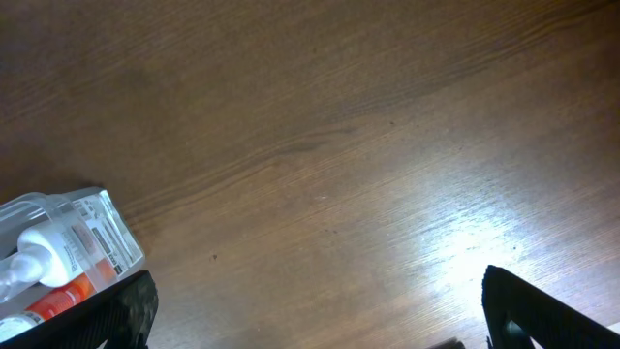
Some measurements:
fingertip plane to the white cap at (x=31, y=261) = 5.6 in
lateral gap to the white cap at (x=31, y=261) = 9.6 in to the left
